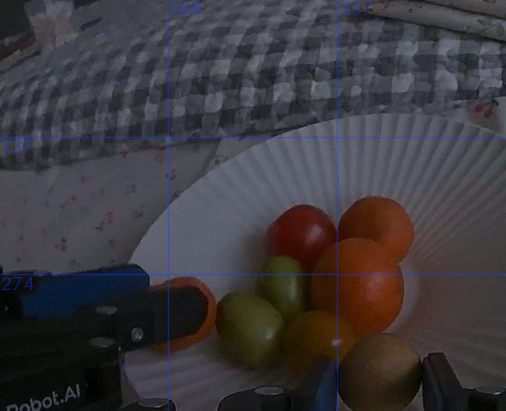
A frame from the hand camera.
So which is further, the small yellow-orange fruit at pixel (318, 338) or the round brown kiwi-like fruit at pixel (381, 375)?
the small yellow-orange fruit
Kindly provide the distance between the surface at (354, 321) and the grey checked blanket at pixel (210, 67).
28.7 centimetres
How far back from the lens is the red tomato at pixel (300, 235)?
24.8 centimetres
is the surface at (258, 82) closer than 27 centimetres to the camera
no
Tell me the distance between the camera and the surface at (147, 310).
17.3 centimetres
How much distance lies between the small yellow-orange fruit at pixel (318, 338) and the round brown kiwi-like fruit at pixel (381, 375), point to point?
6.8 centimetres
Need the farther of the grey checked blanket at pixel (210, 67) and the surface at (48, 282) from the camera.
the grey checked blanket at pixel (210, 67)
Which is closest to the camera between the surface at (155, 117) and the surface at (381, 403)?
the surface at (381, 403)
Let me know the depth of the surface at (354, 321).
20.7 centimetres
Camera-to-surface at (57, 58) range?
59.1 centimetres
